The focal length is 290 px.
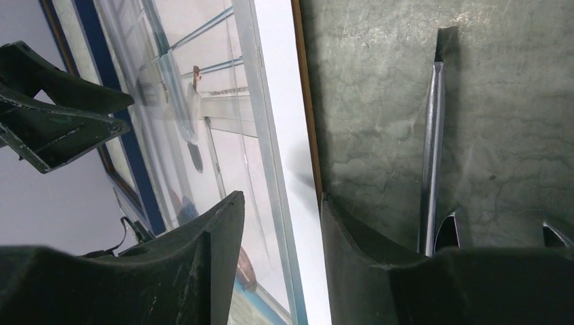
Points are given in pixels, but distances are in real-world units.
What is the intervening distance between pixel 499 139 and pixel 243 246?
210mm

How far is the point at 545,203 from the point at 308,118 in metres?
0.093

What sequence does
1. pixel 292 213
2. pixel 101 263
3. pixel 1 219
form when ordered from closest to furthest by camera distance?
pixel 101 263 < pixel 292 213 < pixel 1 219

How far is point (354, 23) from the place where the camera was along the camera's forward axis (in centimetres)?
10.9

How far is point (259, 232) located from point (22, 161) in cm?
75.3

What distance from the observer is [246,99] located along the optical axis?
0.565 ft

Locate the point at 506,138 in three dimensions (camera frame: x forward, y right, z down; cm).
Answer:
(8.6, 6.3, -0.7)

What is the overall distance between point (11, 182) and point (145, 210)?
0.457 m

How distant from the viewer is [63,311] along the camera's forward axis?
0.035m

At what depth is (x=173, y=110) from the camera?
267mm

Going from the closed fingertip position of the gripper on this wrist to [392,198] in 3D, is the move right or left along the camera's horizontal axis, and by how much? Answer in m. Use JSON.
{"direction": "right", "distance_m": 0.048}

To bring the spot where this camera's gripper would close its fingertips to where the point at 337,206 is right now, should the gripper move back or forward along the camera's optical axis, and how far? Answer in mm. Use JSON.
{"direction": "back", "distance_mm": 29}

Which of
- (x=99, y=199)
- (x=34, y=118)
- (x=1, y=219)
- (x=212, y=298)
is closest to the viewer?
(x=212, y=298)

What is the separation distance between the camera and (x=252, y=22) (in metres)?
0.146

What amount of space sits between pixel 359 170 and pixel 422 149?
3.2cm

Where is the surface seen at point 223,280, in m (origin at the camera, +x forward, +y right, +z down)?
(0.100, -0.023, 0.041)

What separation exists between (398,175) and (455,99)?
0.120 feet

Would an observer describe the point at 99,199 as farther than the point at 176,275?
Yes

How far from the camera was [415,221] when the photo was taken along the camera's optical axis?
11.9 cm

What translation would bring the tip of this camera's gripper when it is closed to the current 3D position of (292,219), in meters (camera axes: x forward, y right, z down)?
(0.030, 0.006, 0.017)

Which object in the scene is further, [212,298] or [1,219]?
[1,219]

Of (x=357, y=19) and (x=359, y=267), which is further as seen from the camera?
(x=357, y=19)

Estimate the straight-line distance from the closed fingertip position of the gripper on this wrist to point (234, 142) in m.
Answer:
0.069

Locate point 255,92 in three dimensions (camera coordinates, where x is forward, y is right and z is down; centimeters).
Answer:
(16.3, -2.0, -3.8)

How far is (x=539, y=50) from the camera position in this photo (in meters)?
0.074

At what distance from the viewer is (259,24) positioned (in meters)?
0.142

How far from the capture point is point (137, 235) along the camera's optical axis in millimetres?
696
